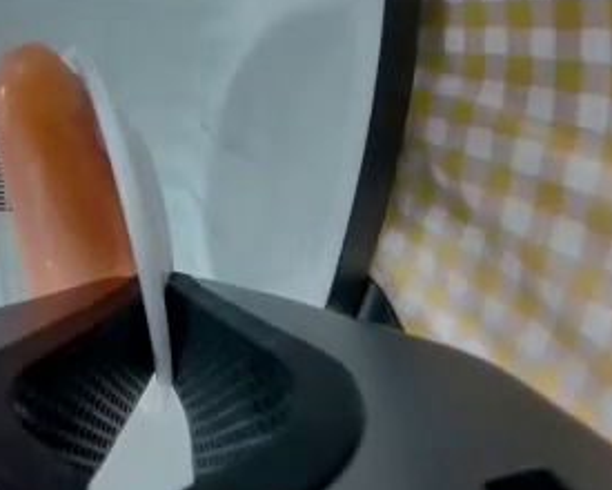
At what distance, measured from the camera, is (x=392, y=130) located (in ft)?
0.438

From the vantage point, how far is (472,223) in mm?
127

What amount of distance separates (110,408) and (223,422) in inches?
1.31

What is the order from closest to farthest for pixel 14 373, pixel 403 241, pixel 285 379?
1. pixel 14 373
2. pixel 285 379
3. pixel 403 241

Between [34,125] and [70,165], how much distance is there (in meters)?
0.017

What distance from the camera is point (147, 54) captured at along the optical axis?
21.9cm

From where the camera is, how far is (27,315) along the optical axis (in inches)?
2.61

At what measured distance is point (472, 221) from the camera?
0.417 ft

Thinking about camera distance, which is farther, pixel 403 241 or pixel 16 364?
pixel 403 241

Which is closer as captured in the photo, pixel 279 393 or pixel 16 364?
pixel 16 364

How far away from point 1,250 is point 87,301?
270 mm

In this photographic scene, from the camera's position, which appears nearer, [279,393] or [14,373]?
[14,373]

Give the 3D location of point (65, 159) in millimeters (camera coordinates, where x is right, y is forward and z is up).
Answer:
(-69, 80, 21)

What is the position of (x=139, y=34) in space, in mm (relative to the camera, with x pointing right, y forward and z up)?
(-124, 206, 163)

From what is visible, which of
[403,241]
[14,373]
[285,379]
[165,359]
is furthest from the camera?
[403,241]

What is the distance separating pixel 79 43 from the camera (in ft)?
0.606

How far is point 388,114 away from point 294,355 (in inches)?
3.64

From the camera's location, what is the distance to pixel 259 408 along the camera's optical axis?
0.291ft

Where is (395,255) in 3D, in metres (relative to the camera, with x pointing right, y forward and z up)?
(0.039, 0.161, -0.005)

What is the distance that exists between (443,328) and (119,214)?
127 mm

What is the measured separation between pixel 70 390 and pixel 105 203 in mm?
54

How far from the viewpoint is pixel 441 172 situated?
0.137 metres

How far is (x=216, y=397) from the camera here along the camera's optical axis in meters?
0.101
